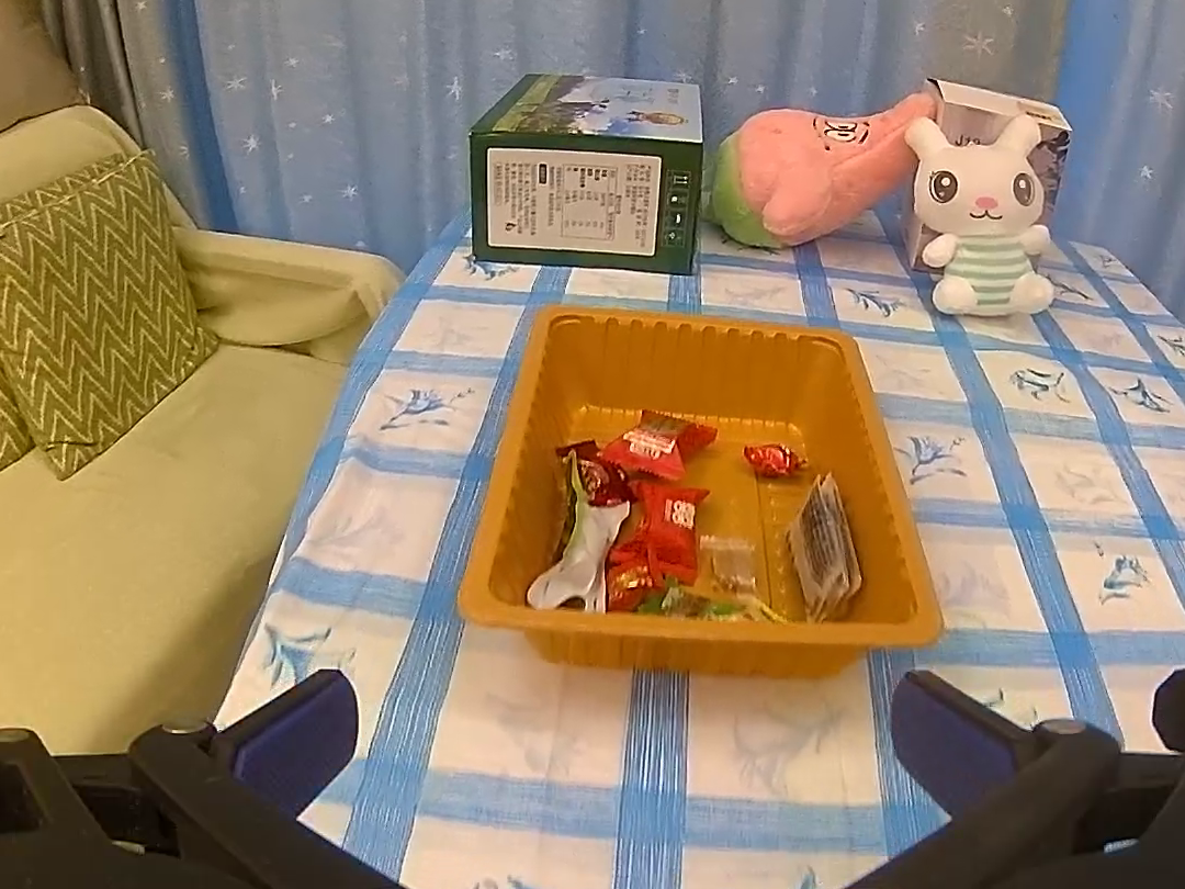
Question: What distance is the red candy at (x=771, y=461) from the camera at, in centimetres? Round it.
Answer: The red candy at (x=771, y=461) sits about 51 centimetres away.

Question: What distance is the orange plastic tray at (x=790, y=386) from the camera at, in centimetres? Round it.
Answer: The orange plastic tray at (x=790, y=386) sits about 55 centimetres away.

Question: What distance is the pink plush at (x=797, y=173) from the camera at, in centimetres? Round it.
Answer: The pink plush at (x=797, y=173) sits about 72 centimetres away.

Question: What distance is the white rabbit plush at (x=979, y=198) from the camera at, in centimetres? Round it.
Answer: The white rabbit plush at (x=979, y=198) sits about 65 centimetres away.

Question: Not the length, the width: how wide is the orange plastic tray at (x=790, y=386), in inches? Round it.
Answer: About 9 inches.

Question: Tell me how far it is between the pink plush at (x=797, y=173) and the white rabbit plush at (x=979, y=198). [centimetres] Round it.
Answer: About 17 centimetres apart.

